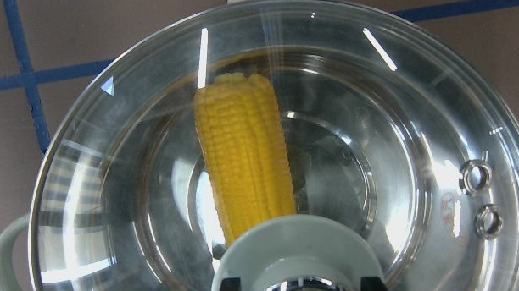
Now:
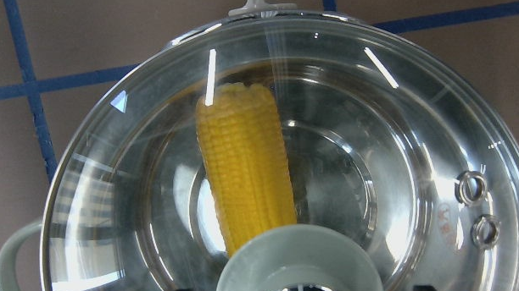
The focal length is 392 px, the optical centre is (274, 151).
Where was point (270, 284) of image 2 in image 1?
[268, 277]
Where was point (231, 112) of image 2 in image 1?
[230, 103]
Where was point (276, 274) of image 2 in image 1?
[275, 266]
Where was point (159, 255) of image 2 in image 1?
[156, 245]
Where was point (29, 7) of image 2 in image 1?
out of view
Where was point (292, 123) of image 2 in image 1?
[291, 114]
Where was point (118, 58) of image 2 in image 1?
[116, 49]
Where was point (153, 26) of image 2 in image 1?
[151, 16]
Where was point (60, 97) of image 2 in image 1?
[57, 88]
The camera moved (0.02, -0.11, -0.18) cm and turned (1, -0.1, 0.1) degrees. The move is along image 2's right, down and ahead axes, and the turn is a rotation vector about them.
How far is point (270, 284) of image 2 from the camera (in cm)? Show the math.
Match in image 1: (268, 277)
Lens distortion: small
With the camera's turn undone = (268, 277) rotated by (-1, 0.1, -0.1) degrees = (269, 285)
Shift in x = 269 − 270 = -1 px, too small to triangulate
Depth by eye ≈ 15.4 cm
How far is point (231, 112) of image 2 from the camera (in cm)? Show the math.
Match in image 1: (230, 103)
Lens distortion: small
With the camera's turn undone = (230, 103) rotated by (-1, 0.1, -0.1) degrees = (231, 110)
Shift in y = 110 − 112 = -2 px, too small to triangulate
Depth by eye ≈ 22.8 cm
